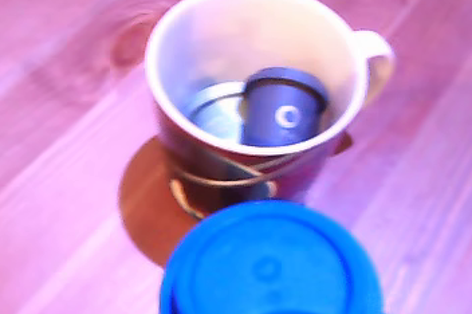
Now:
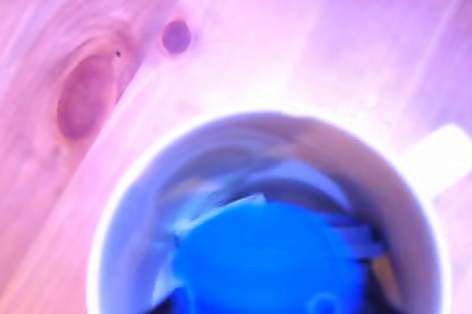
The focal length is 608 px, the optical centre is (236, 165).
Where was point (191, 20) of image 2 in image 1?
hidden
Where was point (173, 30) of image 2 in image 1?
hidden
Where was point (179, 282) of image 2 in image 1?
moved
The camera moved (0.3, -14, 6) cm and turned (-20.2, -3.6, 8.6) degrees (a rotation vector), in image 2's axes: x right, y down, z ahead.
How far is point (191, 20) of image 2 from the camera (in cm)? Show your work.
In image 1: hidden, so can't triangulate
Depth by eye ~ 23.2 cm
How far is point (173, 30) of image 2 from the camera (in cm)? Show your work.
In image 1: hidden, so can't triangulate
Depth by eye ~ 23.1 cm
